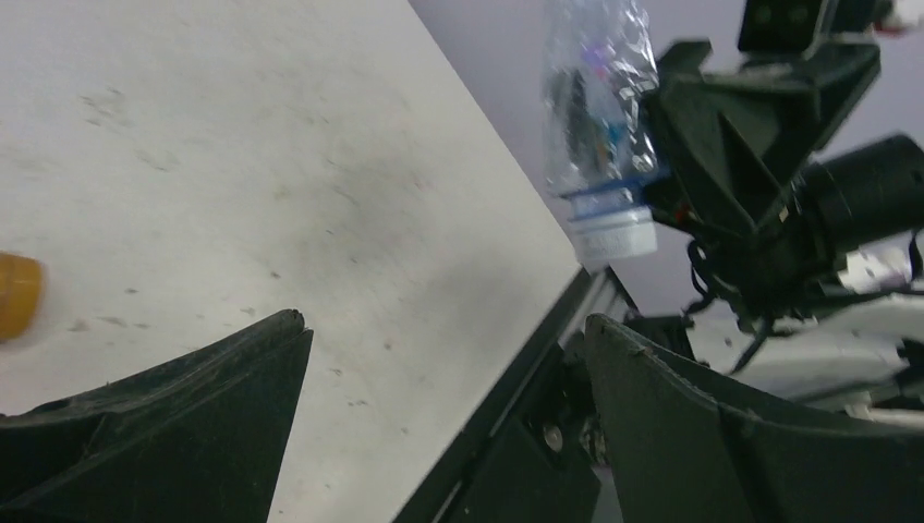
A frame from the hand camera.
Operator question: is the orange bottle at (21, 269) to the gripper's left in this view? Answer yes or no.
yes
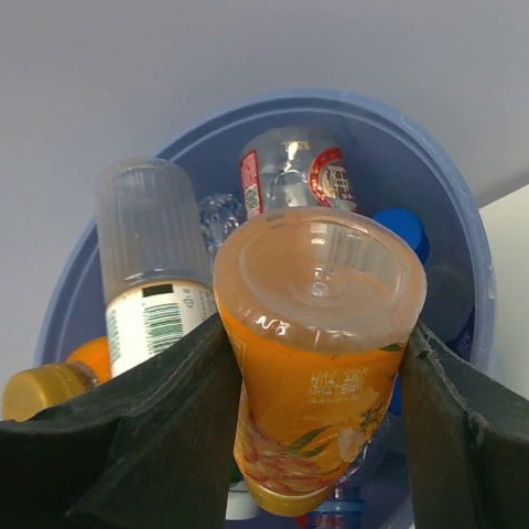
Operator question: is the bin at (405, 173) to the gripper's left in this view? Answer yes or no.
no
